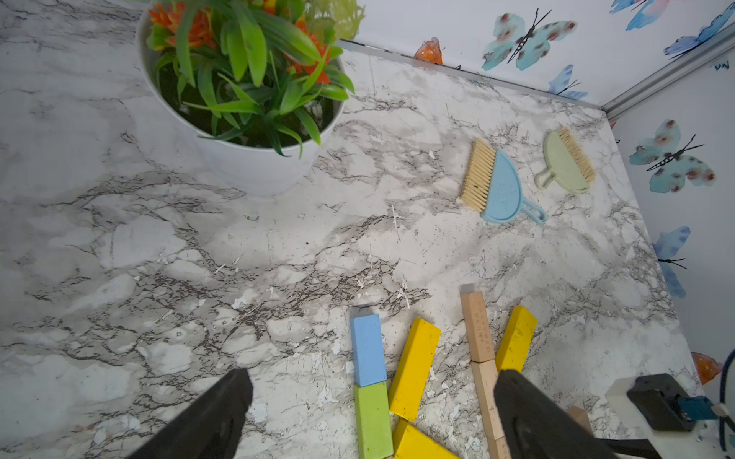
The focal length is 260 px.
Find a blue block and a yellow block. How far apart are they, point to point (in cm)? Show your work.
Blue block: at (368, 354), depth: about 25.6 cm
Yellow block: at (409, 381), depth: about 26.4 cm
Difference across the image: about 5.1 cm
Depth difference = 26.4 - 25.6 = 0.8 cm
Straight-line distance = sqrt(difference across the image^2 + depth difference^2) = sqrt(5.1^2 + 0.8^2) = 5.2 cm
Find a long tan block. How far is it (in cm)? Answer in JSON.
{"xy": [473, 301], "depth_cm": 31.7}
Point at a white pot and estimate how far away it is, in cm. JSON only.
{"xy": [253, 169], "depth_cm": 18.6}
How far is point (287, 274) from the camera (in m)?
0.260
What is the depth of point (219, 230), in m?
0.247
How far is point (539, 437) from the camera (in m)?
0.069
